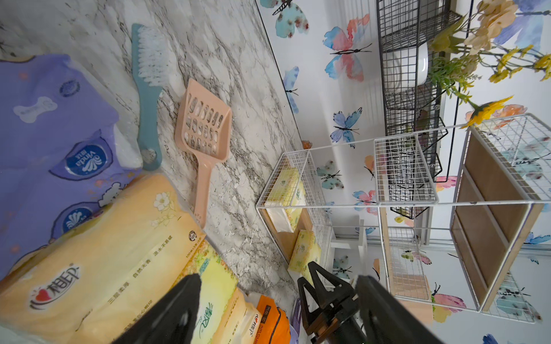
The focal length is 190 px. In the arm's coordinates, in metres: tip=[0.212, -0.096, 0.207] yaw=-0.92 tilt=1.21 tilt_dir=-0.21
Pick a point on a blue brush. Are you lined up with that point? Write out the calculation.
Blue brush: pixel (150, 65)
Spot straight below the gripper: (119, 256)
Offset right in the image: about 0.022 m
Offset up in the image: about 0.197 m
Image right, in the arm's axes = (cos(yaw), sin(yaw)) = (cos(-0.92), sin(-0.92)) = (0.606, -0.796)
Image up, in the arm's axes = (-sin(yaw), cos(yaw)) = (0.796, 0.606)
Move = offset right * image right + offset up * image up = 0.022 * (0.606, -0.796) + 0.197 * (0.796, 0.606) = (0.170, 0.102) m
New position = tip + move = (0.212, -0.096) + (0.170, 0.102) = (0.382, 0.006) m
Length of the move = sqrt(0.170^2 + 0.102^2) = 0.198 m
Lined up (within 0.02 m)? 0.198 >= 0.02, so no
